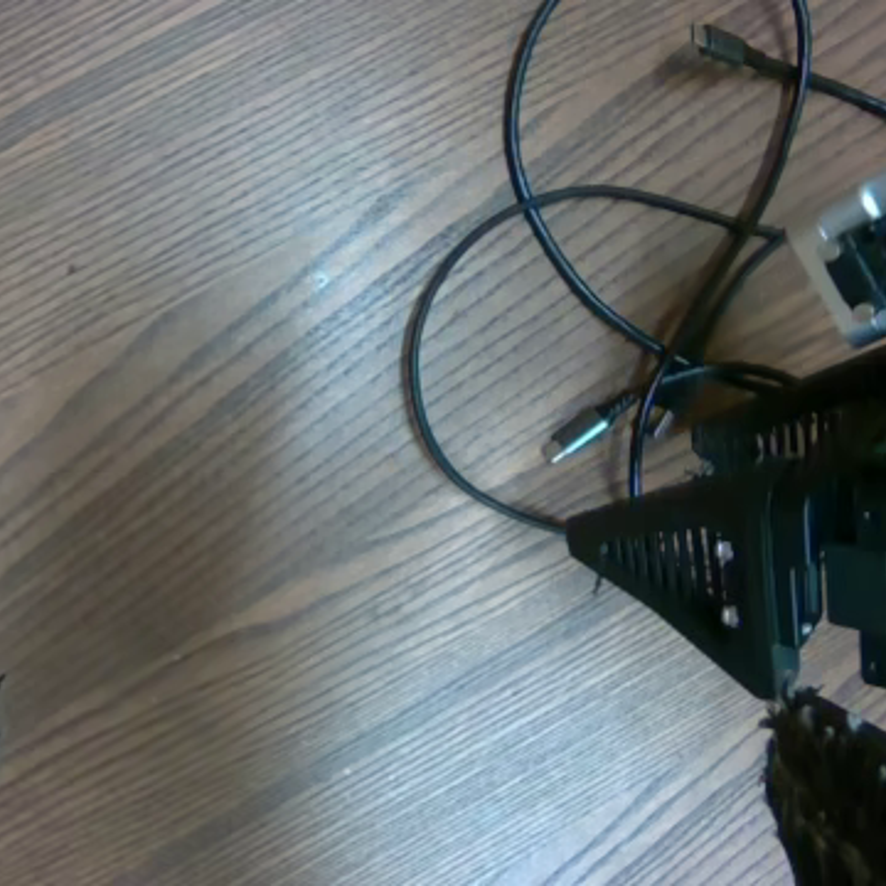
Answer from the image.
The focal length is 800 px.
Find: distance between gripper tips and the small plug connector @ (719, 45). Estimated at 0.334 meters.
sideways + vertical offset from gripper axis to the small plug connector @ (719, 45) It's 0.135 meters to the right and 0.076 meters up in the gripper's frame.
